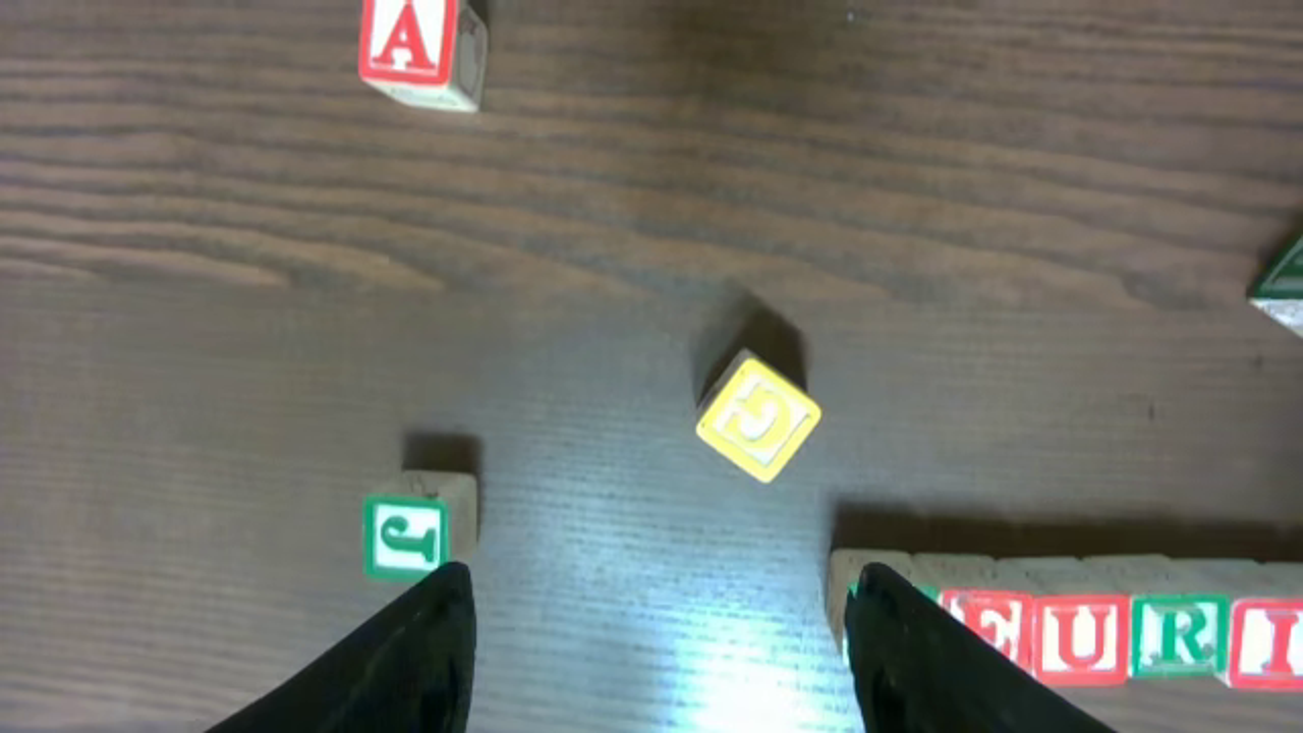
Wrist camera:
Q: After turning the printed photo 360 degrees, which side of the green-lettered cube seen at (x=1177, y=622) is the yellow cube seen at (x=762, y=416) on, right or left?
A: left
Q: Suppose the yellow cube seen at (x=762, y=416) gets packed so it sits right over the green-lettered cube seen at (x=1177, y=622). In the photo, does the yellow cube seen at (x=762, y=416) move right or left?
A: right
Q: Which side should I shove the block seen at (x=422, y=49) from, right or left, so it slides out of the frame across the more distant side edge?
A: left
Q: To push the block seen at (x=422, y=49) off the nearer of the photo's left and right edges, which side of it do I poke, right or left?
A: right
